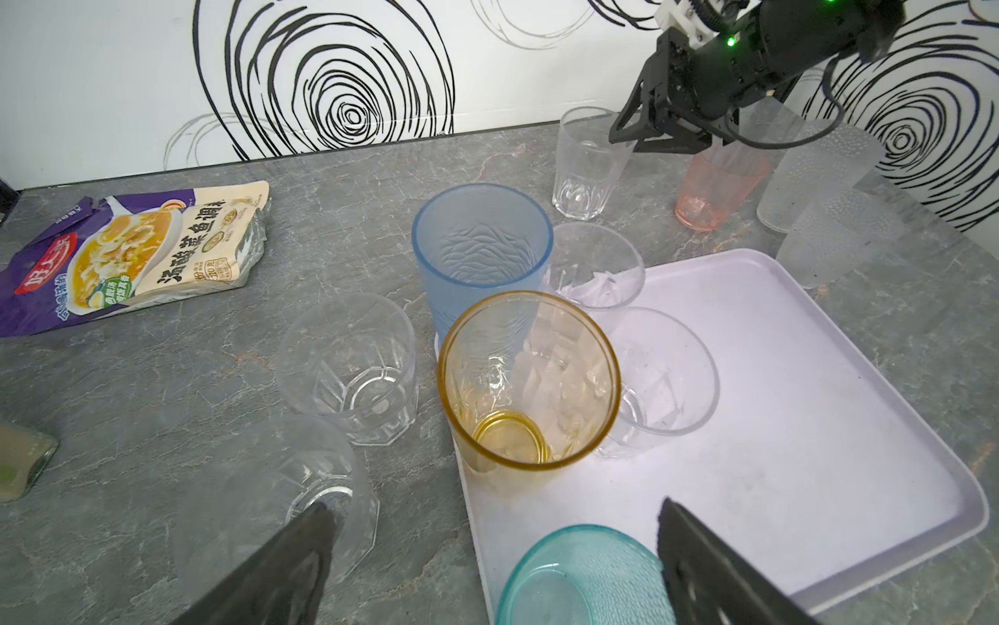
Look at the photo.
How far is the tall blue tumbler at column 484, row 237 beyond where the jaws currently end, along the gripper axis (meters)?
0.179 m along the approach axis.
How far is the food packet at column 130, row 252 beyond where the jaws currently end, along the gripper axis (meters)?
0.269 m along the approach axis.
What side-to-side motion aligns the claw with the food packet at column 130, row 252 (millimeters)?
From here, 358 mm left.
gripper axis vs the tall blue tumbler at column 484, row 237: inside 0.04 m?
Yes.
